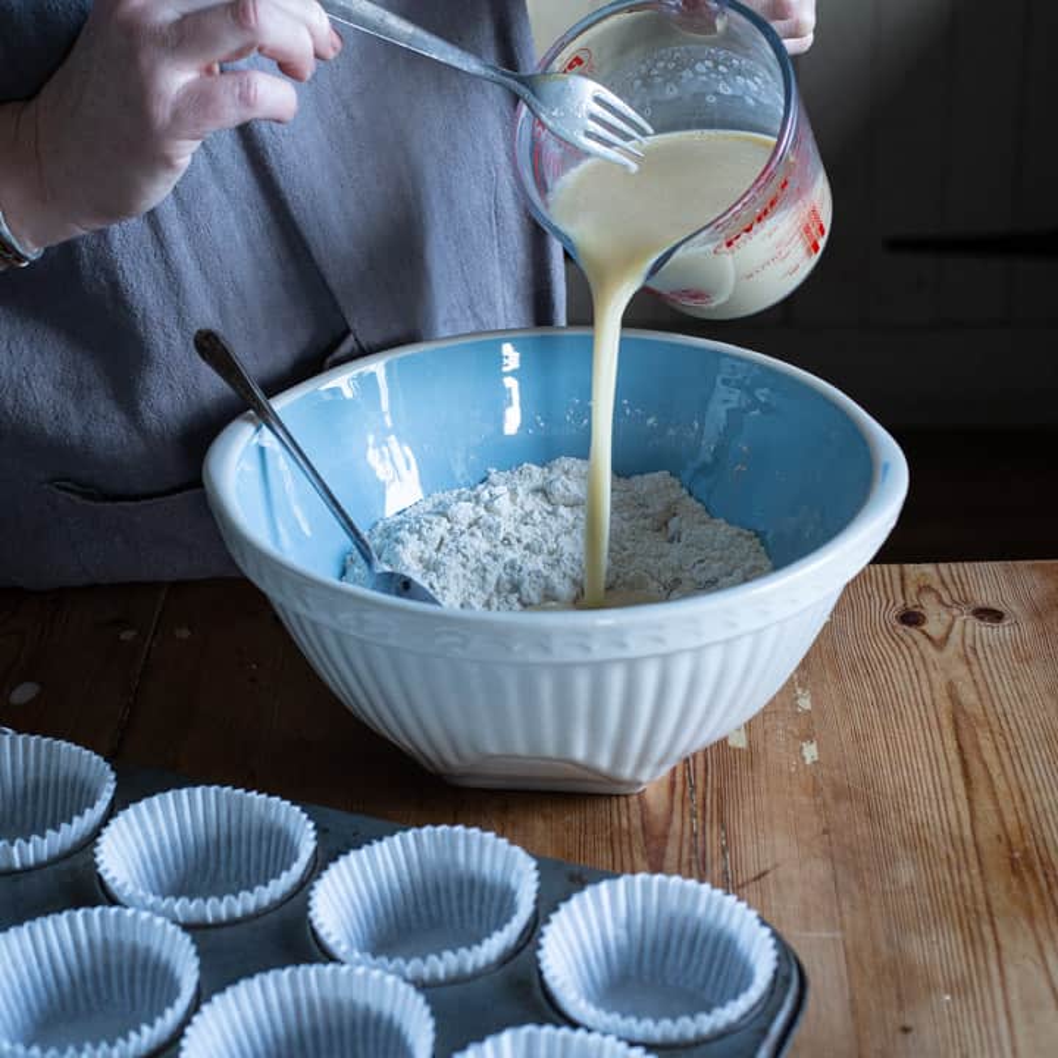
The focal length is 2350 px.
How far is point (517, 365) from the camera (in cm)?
105.9
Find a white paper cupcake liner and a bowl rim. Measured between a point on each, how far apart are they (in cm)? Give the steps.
White paper cupcake liner: pixel (657, 960), depth: about 82.1 cm
Bowl rim: pixel (579, 620), depth: about 81.8 cm
Difference across the image: about 12.2 cm
Depth difference = 82.1 - 81.8 = 0.3 cm
Total distance = sqrt(difference across the image^2 + depth difference^2) = sqrt(12.2^2 + 0.3^2) = 12.2 cm
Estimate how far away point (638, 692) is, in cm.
84.7
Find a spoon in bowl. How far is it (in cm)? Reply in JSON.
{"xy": [294, 451], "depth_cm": 96.6}
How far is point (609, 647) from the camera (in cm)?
82.2
